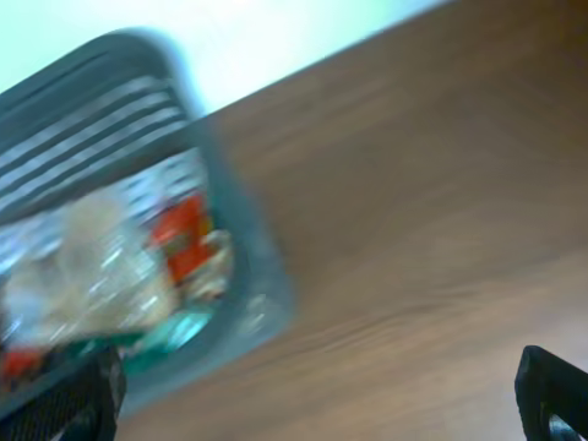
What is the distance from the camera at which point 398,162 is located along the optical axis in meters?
0.55

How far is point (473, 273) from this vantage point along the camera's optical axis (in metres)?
0.47

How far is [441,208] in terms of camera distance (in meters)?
0.51

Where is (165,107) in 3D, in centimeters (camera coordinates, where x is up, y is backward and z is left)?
(12.2, -43.6, 13.7)

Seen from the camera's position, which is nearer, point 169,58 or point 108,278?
point 169,58

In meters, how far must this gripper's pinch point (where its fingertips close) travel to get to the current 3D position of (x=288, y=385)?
0.44

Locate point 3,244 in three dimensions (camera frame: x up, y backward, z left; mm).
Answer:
(-28, -479, 335)

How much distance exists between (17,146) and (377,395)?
0.47m

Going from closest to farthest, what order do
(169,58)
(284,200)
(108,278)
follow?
(169,58) < (108,278) < (284,200)

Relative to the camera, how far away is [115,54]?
371 millimetres

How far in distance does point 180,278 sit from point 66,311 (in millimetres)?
133

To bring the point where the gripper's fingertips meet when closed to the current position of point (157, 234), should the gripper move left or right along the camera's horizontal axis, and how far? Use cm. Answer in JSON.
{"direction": "left", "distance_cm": 16.0}

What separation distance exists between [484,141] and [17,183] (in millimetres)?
569

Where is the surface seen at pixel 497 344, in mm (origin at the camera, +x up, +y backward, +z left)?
(-144, -444, -237)

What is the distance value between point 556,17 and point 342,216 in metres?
0.43

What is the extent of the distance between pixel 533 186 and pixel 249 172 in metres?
0.40

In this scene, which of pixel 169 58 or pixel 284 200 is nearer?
pixel 169 58

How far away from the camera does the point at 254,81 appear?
63.3 cm

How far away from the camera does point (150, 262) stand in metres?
0.46

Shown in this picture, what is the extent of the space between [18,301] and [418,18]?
66.6 centimetres

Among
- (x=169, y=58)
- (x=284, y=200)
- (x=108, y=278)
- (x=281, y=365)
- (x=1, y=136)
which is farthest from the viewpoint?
(x=284, y=200)

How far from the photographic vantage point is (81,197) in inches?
19.37

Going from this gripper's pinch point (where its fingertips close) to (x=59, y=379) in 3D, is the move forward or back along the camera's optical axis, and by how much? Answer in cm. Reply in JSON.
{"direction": "back", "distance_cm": 1.8}

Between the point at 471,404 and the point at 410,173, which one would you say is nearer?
the point at 471,404

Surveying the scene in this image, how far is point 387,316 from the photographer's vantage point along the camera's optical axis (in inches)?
19.28

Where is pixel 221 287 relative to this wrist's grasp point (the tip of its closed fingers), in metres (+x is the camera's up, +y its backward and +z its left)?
(-0.042, -0.367, 0.089)

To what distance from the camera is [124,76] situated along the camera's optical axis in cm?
39.1
